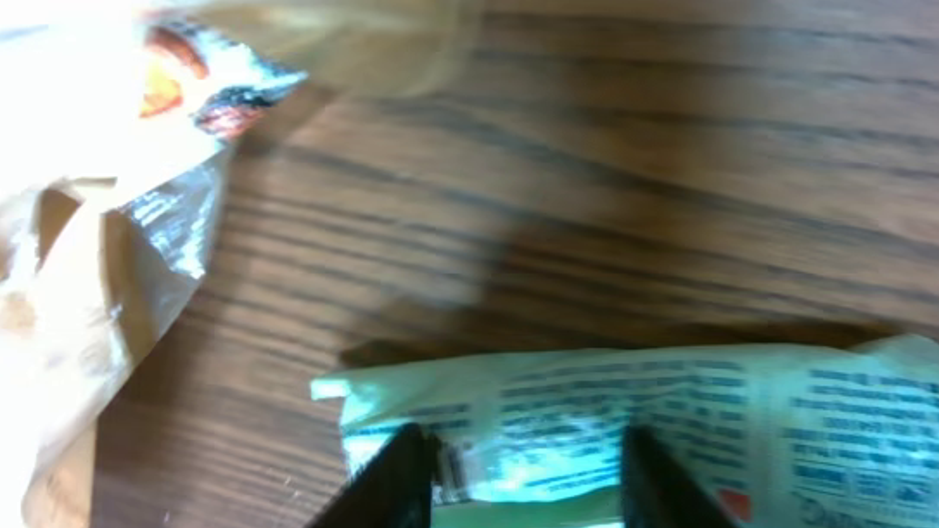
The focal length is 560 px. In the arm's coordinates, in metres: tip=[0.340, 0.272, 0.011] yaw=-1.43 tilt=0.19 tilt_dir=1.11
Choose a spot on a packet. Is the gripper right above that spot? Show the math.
Packet: at (870, 450)
Going straight down, the gripper lands at: (540, 454)
Offset right in the picture ~ 0.053 m
Offset up in the picture ~ 0.005 m
Picture right, in the arm's axes = (cos(yaw), sin(yaw)) = (cos(-1.43), sin(-1.43)) = (0.140, -0.990)
Picture up, in the arm's axes = (-sin(yaw), cos(yaw)) = (0.990, 0.140)
Move = offset right * picture right + offset up * picture up = 0.053 * (0.140, -0.990) + 0.005 * (0.990, 0.140) = (0.012, -0.052) m
Goal = tip + move = (0.340, 0.272) + (0.012, -0.052) = (0.352, 0.220) m
Length of the move = sqrt(0.012**2 + (-0.052)**2) = 0.053 m
Lined up (within 0.02 m)? 0.053 >= 0.02, so no
